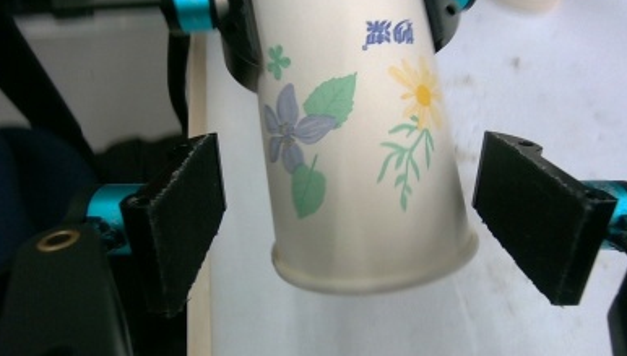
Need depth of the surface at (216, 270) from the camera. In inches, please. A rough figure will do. 8
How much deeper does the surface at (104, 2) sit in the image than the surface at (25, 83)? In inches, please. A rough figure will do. 40
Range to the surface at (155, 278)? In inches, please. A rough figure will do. 3
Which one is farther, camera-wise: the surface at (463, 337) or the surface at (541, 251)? surface at (463, 337)
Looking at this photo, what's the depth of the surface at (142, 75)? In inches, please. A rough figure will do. 48
